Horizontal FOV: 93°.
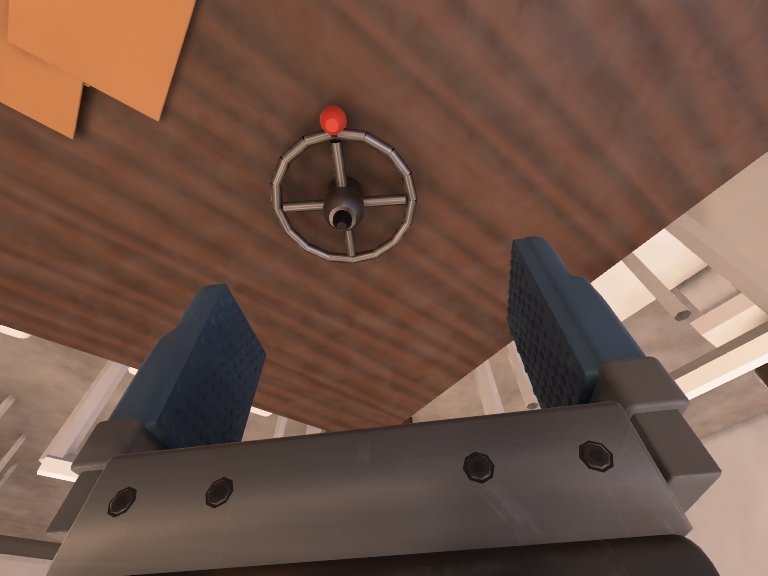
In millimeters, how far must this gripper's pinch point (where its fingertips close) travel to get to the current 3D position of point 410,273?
376

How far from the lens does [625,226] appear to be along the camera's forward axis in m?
0.464

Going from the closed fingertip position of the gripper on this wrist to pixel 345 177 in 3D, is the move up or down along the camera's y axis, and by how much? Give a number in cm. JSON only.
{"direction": "up", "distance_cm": 12.1}

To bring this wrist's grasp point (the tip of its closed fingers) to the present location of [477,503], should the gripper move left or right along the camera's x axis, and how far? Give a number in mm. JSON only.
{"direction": "right", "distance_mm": 17}

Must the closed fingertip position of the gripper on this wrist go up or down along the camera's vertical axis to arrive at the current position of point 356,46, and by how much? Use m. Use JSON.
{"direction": "up", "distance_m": 0.227}

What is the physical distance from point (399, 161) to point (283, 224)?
147mm

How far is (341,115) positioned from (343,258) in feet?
0.533

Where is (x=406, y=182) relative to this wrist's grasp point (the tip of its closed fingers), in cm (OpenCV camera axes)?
(2.7, -11.7, 25.5)

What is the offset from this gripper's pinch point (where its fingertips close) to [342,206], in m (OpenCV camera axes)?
(-0.038, -0.088, 0.238)

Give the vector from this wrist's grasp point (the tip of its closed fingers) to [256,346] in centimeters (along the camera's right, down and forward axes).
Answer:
(-4.5, 1.7, 0.8)

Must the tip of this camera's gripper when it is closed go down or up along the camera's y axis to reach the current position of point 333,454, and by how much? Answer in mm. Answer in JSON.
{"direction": "down", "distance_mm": 23}

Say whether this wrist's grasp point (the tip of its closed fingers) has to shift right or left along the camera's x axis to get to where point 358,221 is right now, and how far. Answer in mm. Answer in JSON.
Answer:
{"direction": "left", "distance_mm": 23}

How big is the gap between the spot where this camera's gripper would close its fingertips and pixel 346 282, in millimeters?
383

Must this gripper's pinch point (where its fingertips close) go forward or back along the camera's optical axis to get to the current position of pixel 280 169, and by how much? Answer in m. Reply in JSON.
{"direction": "forward", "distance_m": 0.242}

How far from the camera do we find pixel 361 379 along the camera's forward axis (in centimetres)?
65.3

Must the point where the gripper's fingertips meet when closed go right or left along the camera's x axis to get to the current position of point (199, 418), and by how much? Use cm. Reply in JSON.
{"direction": "left", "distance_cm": 4.7}

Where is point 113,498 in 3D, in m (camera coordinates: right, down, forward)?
(-0.047, 0.037, 0.064)

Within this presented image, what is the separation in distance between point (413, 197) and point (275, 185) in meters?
0.147

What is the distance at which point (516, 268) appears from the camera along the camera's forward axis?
4.42 inches

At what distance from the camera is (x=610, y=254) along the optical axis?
0.492m
